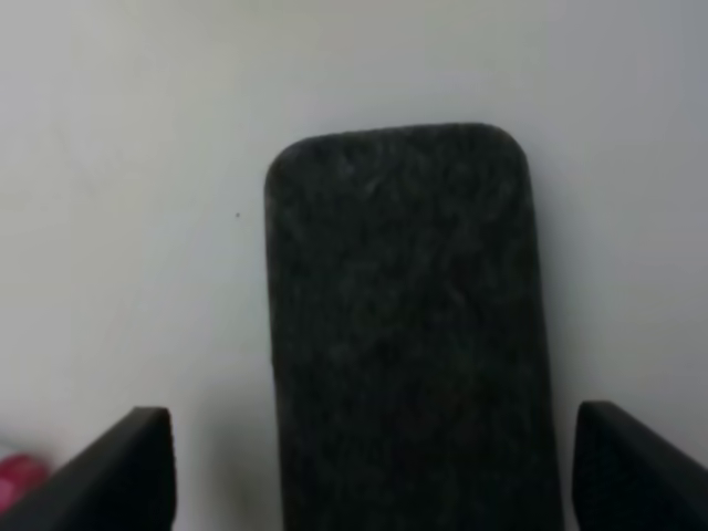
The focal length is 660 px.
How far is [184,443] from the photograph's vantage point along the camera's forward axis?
13.5 centimetres

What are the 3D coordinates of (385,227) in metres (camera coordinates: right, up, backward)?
(0.006, 0.008, -0.119)

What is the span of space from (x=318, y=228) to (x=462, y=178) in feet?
0.090

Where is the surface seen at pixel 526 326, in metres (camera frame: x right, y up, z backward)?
(0.031, -0.010, -0.119)

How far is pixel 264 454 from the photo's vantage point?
0.136 metres

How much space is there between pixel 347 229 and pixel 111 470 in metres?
0.055

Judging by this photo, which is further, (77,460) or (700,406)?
(700,406)

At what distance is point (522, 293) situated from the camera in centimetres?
11.9

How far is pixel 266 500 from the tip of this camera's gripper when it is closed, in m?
0.031

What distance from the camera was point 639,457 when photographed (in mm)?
95

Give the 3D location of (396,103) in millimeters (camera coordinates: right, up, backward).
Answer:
(9, 34, -138)

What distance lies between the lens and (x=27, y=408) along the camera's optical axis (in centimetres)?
13.6

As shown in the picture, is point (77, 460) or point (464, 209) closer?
point (77, 460)

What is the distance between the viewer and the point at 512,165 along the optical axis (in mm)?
120

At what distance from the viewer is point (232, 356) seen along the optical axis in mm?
136

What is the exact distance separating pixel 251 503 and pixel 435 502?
0.130 ft

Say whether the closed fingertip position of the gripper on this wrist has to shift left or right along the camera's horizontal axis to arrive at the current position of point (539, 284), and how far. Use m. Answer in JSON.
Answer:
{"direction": "right", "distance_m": 0.029}

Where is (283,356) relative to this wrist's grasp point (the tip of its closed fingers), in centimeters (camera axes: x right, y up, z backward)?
(-1.7, 1.5, 0.0)

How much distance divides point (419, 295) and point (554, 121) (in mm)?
50

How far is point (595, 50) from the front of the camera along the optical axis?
0.452 ft

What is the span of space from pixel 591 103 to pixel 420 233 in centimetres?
4.9

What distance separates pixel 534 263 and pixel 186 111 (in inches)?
3.01

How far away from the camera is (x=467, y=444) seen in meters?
0.118
